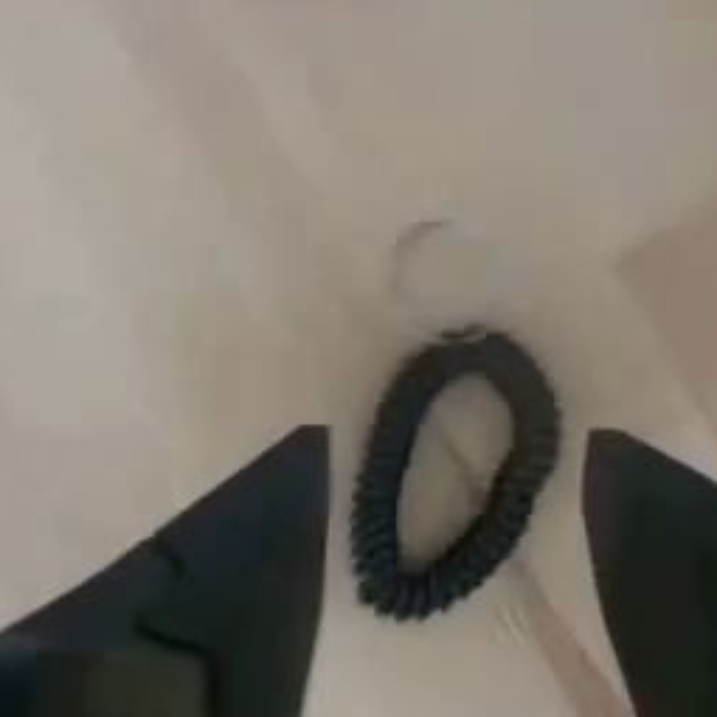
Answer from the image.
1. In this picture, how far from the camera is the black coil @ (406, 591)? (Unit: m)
0.183 m
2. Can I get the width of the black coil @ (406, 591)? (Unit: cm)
3.5 cm
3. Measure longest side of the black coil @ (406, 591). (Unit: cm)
6.0 cm
